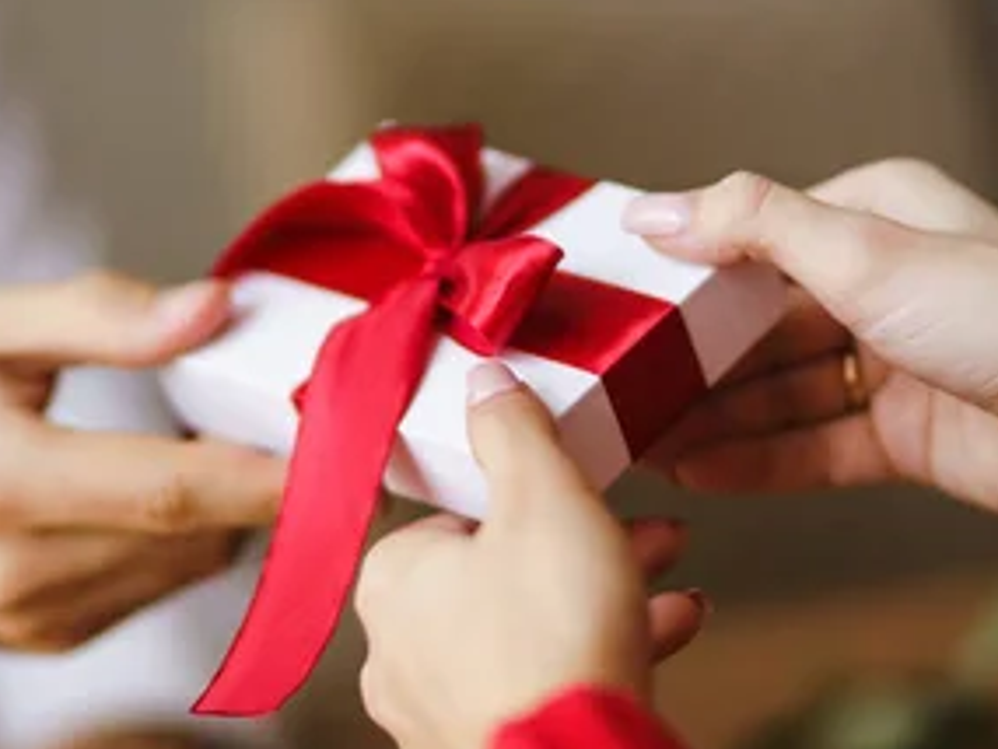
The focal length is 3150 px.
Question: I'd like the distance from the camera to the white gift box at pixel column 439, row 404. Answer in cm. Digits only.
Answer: 62

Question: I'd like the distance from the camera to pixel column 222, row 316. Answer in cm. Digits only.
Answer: 67

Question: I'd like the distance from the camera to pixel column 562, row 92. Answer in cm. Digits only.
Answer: 110

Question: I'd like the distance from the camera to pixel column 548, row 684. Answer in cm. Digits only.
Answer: 56

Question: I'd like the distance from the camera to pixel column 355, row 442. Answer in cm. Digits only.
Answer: 62

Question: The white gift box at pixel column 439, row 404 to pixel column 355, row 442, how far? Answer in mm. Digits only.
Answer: 18

